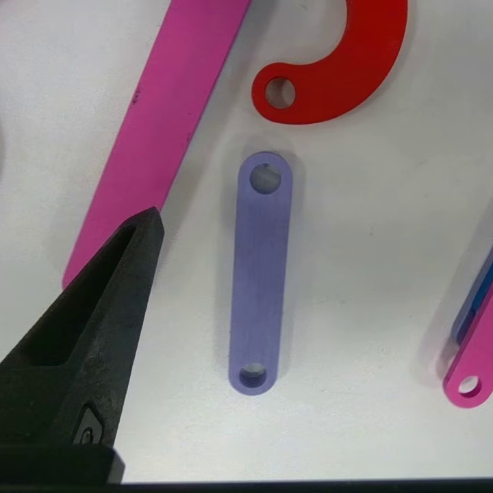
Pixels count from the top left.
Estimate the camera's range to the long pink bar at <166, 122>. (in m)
It's roughly 0.130 m from the lens.
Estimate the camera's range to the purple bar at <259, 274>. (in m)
It's roughly 0.151 m from the lens.
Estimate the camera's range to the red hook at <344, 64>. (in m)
It's roughly 0.138 m from the lens.
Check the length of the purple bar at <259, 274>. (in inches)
I'd put the purple bar at <259, 274> at 3.4 in.
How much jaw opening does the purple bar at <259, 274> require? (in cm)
Maybe 1.8 cm.
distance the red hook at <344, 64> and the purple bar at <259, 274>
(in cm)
They're about 7.4 cm apart.
